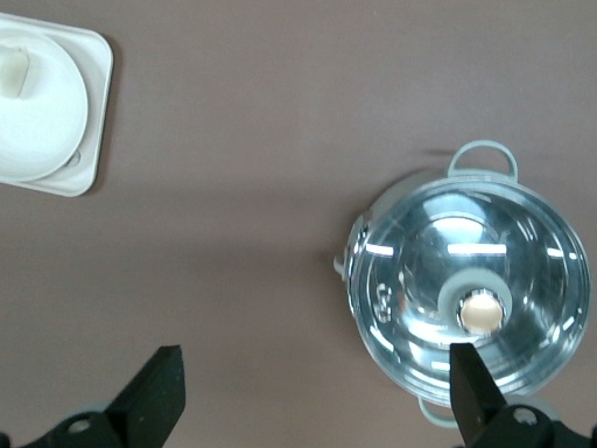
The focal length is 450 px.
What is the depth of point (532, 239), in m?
0.50
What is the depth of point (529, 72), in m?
0.56
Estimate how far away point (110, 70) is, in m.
0.59
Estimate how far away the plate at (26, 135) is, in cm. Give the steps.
Actual size ≈ 19.8 cm
Edges: (29, 32), (29, 180)
Size in the image = 180 - 32 = 148 px
Depth = focal length × actual size / size in the image = 450 × 19.8 / 148 = 60.2 cm
